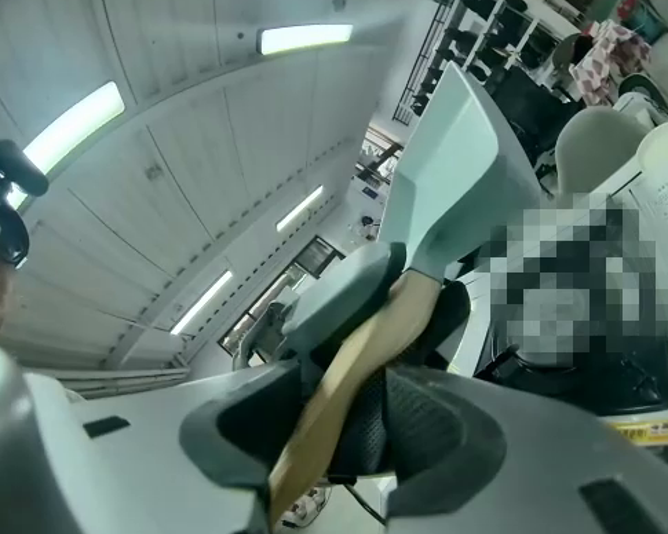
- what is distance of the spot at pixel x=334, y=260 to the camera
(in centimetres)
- It's about 481.6cm away.
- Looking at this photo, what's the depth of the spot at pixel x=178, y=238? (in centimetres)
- 200.0cm or so.
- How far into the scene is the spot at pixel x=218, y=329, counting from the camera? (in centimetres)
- Looks like 378.4cm.
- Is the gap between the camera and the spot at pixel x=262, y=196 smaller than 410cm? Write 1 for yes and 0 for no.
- 1
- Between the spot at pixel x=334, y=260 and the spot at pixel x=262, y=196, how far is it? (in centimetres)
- Looks like 238.3cm.
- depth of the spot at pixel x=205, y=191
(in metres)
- Maybe 1.957m.
